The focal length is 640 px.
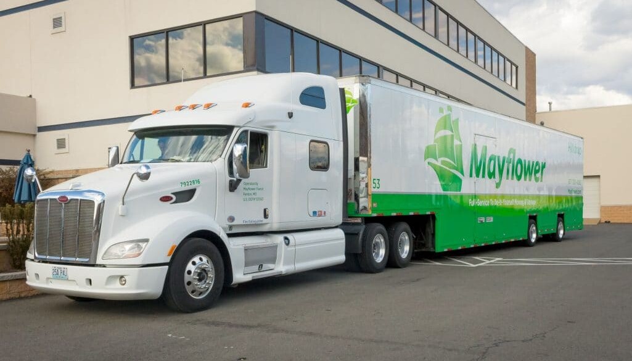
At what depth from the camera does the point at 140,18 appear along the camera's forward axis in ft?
62.8

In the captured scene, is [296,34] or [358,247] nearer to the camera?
[358,247]

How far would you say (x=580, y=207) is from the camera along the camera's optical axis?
77.9 ft

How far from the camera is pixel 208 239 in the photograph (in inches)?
348

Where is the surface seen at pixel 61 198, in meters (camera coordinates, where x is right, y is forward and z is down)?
(-3.22, 8.15, 0.23)

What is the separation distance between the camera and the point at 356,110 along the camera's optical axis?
39.5 ft

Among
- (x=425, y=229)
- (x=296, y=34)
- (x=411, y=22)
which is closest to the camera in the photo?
(x=425, y=229)

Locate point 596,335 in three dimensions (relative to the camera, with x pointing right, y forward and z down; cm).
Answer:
(297, 680, 164)

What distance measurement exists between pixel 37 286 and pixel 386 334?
458cm

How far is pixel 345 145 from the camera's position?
11867mm

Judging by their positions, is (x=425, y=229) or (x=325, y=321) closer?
(x=325, y=321)

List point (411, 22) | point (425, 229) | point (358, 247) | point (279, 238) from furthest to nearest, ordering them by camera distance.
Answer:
point (411, 22)
point (425, 229)
point (358, 247)
point (279, 238)

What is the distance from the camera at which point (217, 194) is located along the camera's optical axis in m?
8.93

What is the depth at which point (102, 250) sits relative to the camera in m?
7.82

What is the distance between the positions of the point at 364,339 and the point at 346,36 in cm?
1570

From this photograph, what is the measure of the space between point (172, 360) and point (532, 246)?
610 inches

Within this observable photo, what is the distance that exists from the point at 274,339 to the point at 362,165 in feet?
18.7

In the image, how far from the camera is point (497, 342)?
649 cm

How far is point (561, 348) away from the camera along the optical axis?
6250mm

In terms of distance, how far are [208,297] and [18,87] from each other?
1663 centimetres

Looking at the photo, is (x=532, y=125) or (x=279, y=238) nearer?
(x=279, y=238)

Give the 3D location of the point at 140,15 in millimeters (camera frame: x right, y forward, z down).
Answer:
(-5230, 19125, -4900)

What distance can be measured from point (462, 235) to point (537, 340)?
28.0 ft
